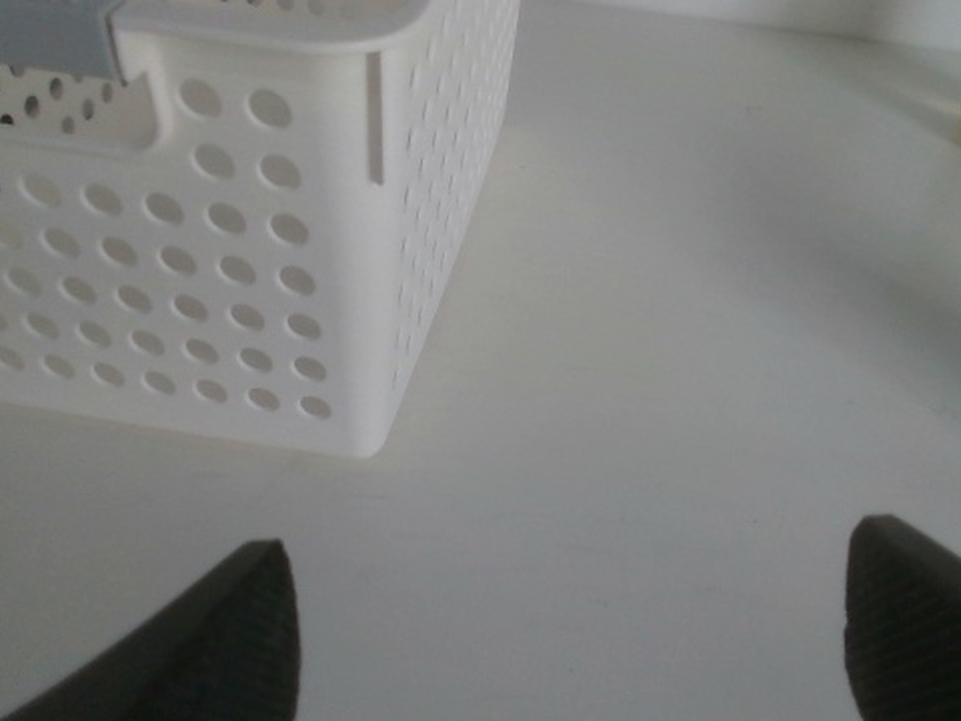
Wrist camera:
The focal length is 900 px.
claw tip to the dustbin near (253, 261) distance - 5.7 in
